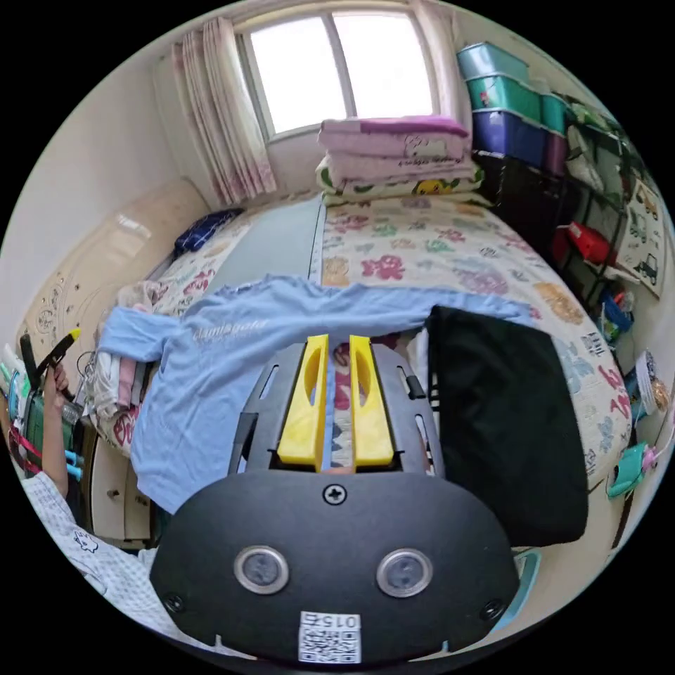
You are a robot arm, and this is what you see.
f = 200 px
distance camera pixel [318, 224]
103.1 cm
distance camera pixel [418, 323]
44.8 cm
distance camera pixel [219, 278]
88.1 cm
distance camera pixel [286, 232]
104.8 cm
